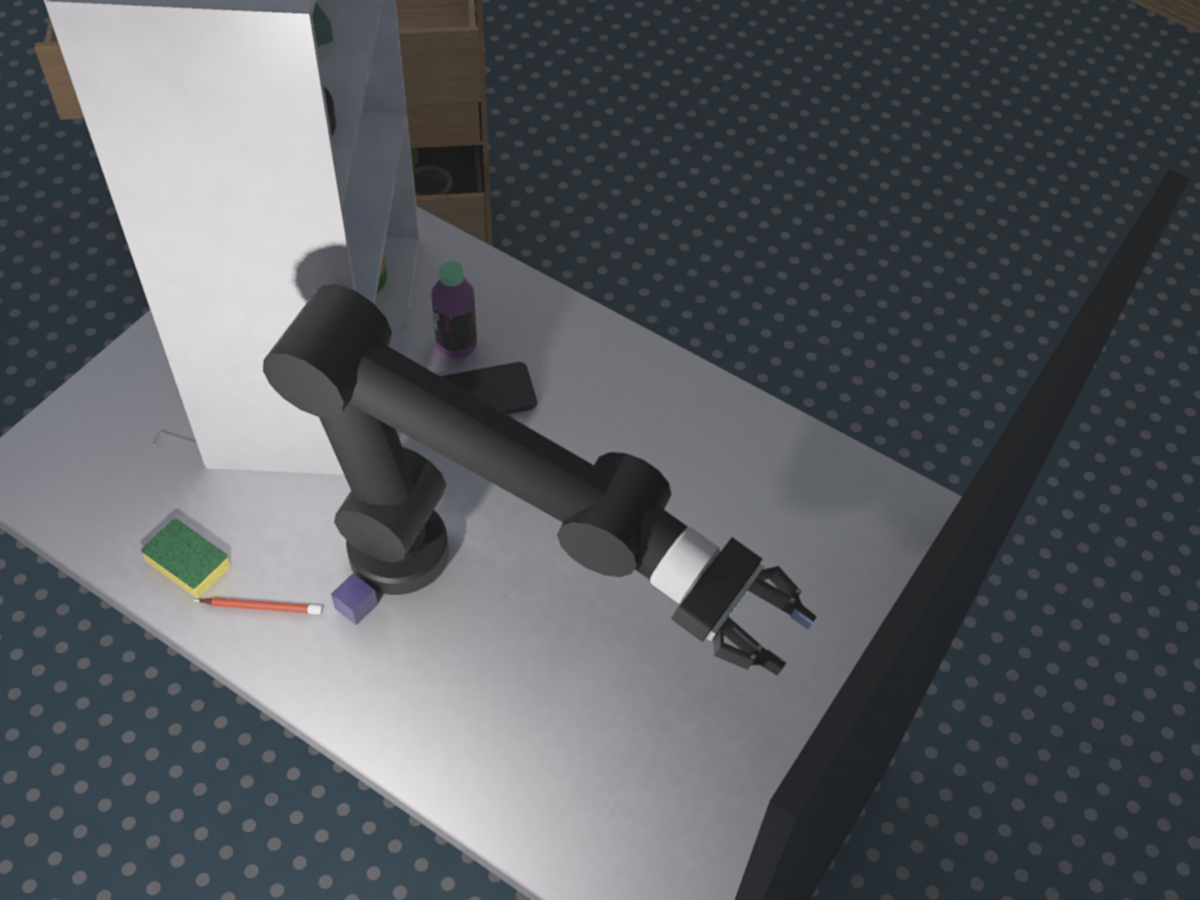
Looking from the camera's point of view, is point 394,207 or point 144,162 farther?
point 394,207

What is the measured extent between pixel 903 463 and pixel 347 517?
57.26 inches

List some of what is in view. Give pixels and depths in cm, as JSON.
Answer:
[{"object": "pen", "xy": [262, 605], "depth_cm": 159.1}, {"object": "block", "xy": [354, 599], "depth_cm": 157.1}]

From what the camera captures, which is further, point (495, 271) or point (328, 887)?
point (328, 887)

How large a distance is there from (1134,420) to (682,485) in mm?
1429

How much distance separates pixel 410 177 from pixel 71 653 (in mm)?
1120

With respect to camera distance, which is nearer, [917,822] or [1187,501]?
[917,822]

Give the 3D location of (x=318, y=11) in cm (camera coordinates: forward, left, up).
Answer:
(146.4, 29.5, 46.0)

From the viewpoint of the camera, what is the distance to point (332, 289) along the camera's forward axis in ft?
4.47

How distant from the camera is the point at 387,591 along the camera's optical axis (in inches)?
63.21

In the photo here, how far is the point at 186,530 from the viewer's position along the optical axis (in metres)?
1.63

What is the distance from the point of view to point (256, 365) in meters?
1.54

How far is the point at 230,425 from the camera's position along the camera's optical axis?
1635mm

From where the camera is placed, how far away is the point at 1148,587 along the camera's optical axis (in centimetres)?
255.0

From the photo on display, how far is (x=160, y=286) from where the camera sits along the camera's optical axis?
144.0cm

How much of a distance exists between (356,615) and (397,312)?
0.46 m

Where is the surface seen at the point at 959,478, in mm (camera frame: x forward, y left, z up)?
(2676, -689, -55)

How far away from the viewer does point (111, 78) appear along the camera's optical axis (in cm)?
121.9
